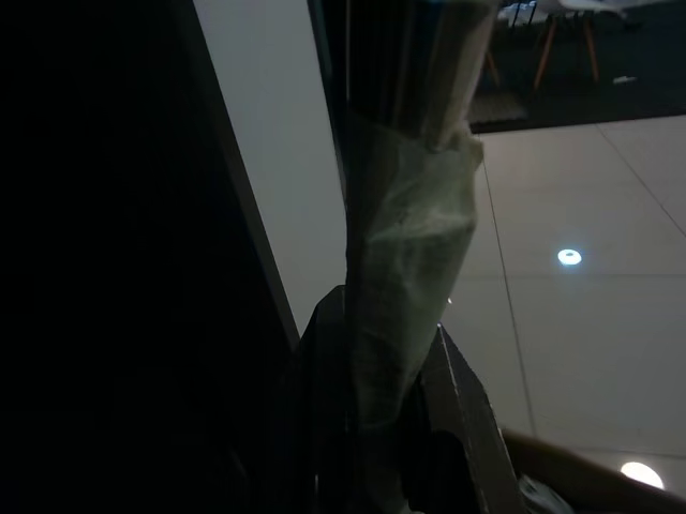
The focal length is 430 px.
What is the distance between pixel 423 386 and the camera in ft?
0.221

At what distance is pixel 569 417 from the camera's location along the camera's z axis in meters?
0.831

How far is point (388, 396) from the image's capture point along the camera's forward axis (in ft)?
0.226

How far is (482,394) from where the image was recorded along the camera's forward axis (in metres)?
0.073

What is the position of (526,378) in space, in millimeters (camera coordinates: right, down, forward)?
(392, 255, 910)

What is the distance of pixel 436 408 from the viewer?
6.5 centimetres

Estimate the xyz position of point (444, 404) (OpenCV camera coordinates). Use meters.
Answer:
(0.015, 0.022, 0.066)

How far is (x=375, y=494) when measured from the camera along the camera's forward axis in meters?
0.073

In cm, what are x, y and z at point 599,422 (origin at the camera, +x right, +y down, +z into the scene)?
(49.3, 31.5, 81.5)

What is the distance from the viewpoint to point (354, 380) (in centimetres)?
6.8

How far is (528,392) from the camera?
0.886 m

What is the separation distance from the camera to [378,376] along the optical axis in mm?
67
